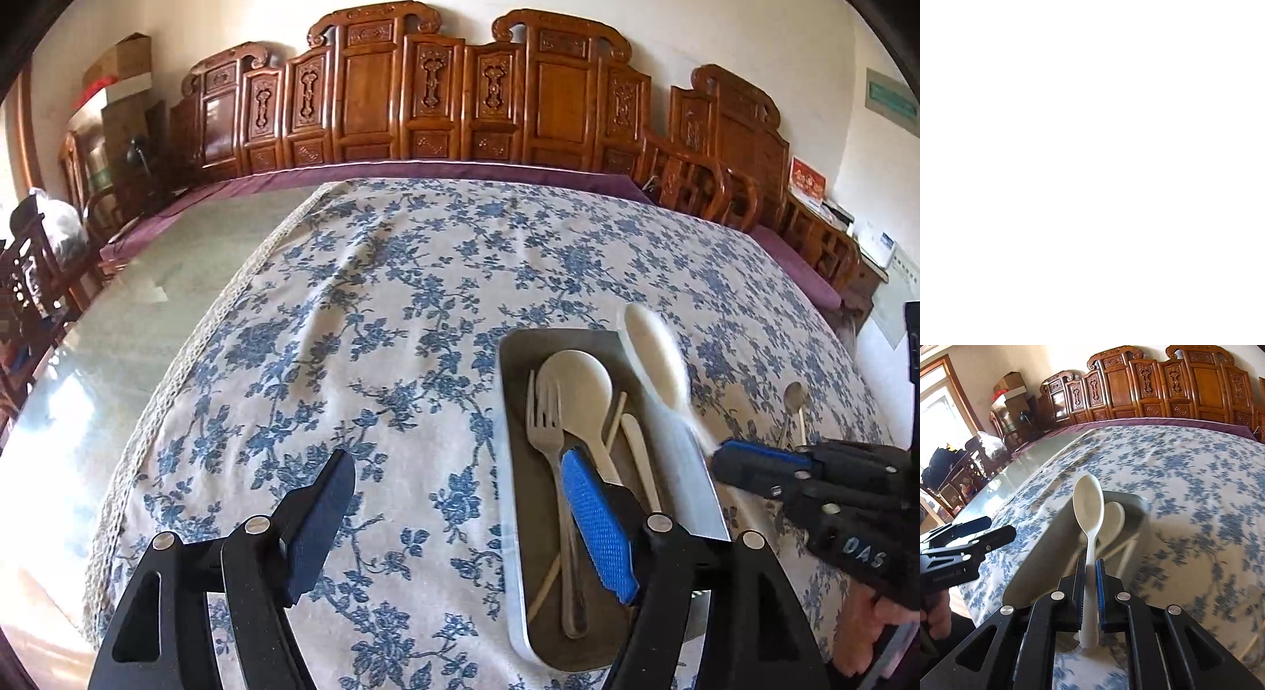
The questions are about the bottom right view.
Based on this photo, what's the distance between the white spoon located at column 1088, row 515 and the grey tray located at column 1038, row 557?
A: 0.10 metres B: 0.17 metres

A

which of the grey tray located at column 1038, row 557 and the white spoon located at column 1088, row 515 does the camera see from farther away
A: the grey tray B: the white spoon

A

Say whether the surface at column 1020, row 393 sits closer to the lens than the surface at column 1196, row 447 does.
A: Yes B: No

B

Report the depth value at the surface at column 1114, row 417.
A: 1.21 metres B: 1.76 metres

A

How far is the surface at column 1028, row 433 from me, looking through this camera?
A: 3.00 metres B: 1.57 metres

B

Does the camera see the surface at column 1045, row 491 at a greater distance than the surface at column 992, row 412?
A: No B: Yes

A

